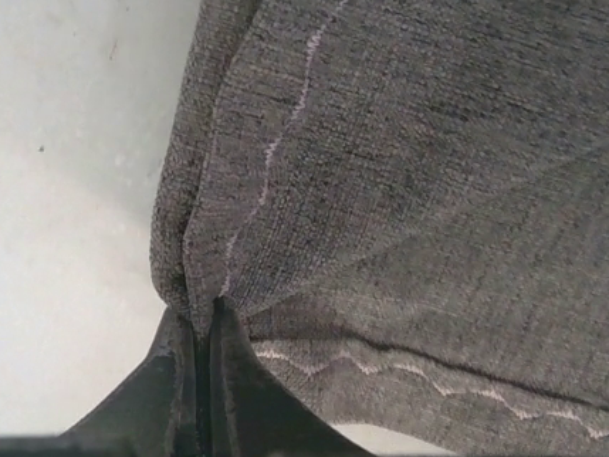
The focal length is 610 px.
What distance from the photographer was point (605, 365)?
18.2 cm

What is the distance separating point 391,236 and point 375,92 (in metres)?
0.04

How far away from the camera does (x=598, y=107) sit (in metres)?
0.15

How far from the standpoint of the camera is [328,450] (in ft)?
0.24

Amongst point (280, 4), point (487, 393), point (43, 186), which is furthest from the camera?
point (487, 393)

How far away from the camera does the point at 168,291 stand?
15.2 cm

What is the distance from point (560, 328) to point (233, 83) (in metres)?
0.11

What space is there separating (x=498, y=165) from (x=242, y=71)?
0.213ft

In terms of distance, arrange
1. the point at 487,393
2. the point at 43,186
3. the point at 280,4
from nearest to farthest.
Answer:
1. the point at 280,4
2. the point at 43,186
3. the point at 487,393

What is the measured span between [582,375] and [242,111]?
0.12 metres

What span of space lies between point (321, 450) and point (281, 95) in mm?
89

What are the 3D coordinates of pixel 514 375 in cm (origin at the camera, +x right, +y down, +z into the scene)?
(5.8, 4.2, 18.3)

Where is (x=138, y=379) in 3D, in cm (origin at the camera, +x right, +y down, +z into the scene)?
(-2.6, 2.4, 9.3)

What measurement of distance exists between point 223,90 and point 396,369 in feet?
0.30

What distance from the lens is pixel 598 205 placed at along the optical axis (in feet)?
0.54

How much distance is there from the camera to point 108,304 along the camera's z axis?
0.17 m

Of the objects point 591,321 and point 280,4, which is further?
point 591,321

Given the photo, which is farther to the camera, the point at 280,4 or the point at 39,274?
the point at 39,274

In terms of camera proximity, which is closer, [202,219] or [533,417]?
[202,219]

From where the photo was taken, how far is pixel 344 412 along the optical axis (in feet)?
0.59

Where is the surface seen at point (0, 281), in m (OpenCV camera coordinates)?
(-0.089, 0.015, 0.168)

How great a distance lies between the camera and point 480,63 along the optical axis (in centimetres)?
14.3

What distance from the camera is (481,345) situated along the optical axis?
0.18 m
